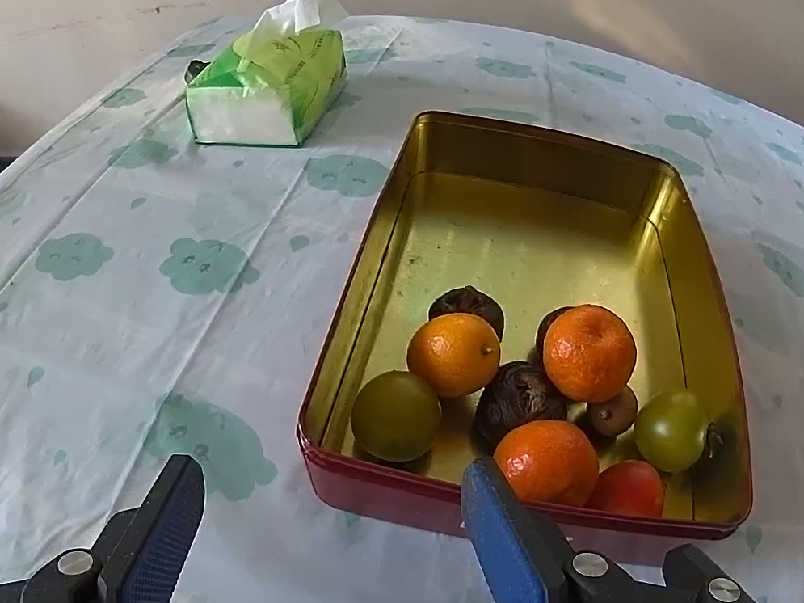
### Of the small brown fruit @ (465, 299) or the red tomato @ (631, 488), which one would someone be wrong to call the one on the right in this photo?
the small brown fruit

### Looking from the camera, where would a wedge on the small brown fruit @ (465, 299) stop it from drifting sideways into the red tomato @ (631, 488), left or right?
right

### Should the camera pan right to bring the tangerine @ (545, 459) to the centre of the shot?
yes

